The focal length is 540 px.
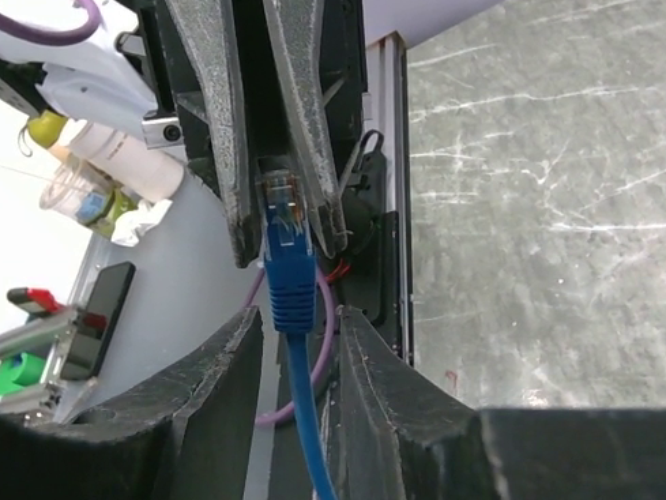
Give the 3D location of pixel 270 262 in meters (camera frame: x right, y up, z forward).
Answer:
(-0.015, -0.003, 0.131)

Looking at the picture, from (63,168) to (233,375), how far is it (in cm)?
80.6

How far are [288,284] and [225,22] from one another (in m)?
0.06

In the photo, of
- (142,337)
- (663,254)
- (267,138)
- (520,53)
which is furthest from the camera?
(142,337)

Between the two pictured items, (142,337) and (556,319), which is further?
(142,337)

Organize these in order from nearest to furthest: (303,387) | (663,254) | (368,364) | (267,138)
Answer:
(368,364) < (267,138) < (303,387) < (663,254)

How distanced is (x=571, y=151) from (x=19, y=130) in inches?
33.93

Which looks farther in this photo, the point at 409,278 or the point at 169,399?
the point at 409,278

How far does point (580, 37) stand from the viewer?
490 millimetres

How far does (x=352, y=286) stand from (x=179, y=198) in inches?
15.74

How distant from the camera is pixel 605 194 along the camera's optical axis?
39.8 cm

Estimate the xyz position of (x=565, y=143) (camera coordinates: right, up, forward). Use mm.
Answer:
(190, 87, 442)

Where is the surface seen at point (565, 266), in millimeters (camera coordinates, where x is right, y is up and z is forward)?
(167, -12, 388)

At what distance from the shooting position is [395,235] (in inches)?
19.52

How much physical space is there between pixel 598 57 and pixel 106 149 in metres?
0.59

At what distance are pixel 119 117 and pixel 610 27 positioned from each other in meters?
0.43

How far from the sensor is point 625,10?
0.48 metres

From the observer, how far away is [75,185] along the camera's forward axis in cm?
76.2

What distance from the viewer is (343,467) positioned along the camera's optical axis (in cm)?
40.3

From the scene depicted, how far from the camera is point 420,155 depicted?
0.54 meters

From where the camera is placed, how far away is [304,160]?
0.372 ft

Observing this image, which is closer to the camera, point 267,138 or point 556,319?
point 267,138

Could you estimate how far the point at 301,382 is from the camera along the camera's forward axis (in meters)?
0.15
